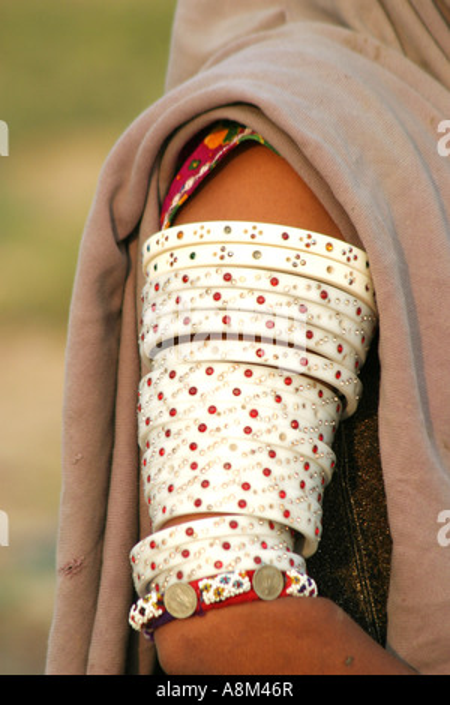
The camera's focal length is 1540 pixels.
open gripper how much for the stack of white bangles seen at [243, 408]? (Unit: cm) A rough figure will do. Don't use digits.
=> ten centimetres
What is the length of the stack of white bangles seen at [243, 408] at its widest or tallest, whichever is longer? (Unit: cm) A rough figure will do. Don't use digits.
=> nineteen centimetres
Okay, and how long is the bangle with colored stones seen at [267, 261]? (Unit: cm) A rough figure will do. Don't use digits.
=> eleven centimetres
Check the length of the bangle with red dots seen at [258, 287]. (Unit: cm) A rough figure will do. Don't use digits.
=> eleven centimetres
